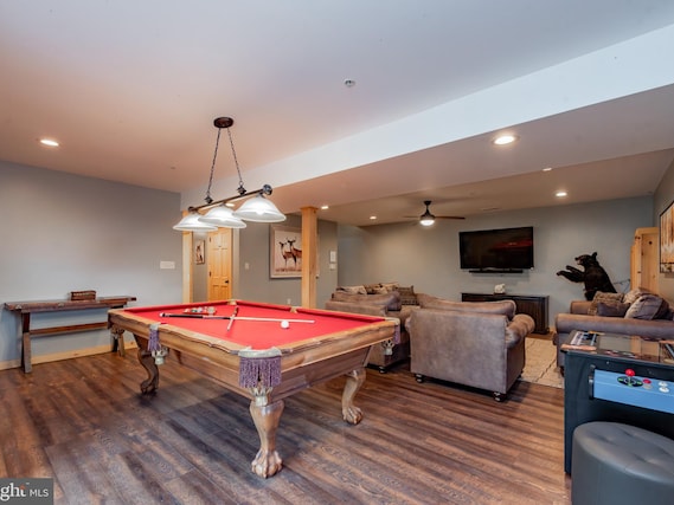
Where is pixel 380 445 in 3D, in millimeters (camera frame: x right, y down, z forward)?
(307, 1331, 2299)

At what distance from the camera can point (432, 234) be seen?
26.4 ft

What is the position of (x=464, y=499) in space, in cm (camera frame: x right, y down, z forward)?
(68, 131, 175)

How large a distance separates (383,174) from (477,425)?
2335mm

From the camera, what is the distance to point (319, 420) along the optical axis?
2690 millimetres

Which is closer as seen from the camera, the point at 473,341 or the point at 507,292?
the point at 473,341

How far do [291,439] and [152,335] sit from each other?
1.26m

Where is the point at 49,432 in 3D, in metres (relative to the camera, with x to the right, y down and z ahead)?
(-2.12, 1.33, 2.57)

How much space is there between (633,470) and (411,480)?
1072 millimetres

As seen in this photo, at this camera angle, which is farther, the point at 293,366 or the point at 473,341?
the point at 473,341

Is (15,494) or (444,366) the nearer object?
(15,494)

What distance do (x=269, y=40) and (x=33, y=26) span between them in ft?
3.93

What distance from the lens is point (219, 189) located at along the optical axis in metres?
4.76

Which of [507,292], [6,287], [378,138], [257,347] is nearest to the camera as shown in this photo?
[257,347]

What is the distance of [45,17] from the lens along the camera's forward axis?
1.73 metres

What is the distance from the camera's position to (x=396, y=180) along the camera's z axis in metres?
3.52

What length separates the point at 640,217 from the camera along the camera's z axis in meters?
5.47

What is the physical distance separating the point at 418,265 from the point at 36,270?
6991 millimetres

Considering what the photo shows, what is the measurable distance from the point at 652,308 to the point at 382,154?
2886mm

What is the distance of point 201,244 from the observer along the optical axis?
8.38m

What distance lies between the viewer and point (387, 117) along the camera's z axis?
275 centimetres

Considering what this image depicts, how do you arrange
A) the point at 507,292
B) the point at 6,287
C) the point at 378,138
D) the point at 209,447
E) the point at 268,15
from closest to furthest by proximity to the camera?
1. the point at 268,15
2. the point at 209,447
3. the point at 378,138
4. the point at 6,287
5. the point at 507,292

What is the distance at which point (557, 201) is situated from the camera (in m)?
5.89
